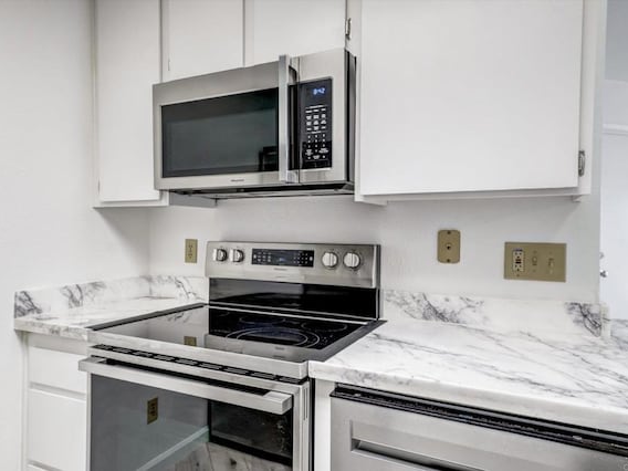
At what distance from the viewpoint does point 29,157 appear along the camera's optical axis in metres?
1.47

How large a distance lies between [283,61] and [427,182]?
1.81ft

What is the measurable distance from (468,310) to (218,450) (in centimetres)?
89

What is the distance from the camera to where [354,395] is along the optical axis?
0.96 metres

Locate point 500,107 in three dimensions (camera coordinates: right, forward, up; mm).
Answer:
(477, 1086, 328)

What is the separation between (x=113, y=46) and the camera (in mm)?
1644

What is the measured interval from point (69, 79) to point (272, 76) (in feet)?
2.99

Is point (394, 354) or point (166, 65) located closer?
point (394, 354)

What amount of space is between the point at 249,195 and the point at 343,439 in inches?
40.1

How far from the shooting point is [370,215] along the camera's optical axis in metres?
1.55

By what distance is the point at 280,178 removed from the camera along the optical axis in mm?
1246

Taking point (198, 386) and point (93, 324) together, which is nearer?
point (198, 386)

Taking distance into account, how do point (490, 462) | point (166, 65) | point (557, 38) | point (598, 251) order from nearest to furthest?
point (490, 462)
point (557, 38)
point (598, 251)
point (166, 65)

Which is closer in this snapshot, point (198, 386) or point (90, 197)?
point (198, 386)

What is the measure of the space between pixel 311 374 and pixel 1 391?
3.82ft

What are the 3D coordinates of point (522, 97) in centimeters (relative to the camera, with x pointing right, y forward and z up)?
(52, 107, 35)

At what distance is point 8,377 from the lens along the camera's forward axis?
1.41 metres

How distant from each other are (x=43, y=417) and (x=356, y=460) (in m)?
1.15

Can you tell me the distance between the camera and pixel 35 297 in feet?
4.88

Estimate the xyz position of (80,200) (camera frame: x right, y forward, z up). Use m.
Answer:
(-0.95, 1.66, 0.14)

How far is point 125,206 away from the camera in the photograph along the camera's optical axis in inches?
66.3

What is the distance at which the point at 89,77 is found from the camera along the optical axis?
1.68 metres

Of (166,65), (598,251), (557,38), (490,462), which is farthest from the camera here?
(166,65)
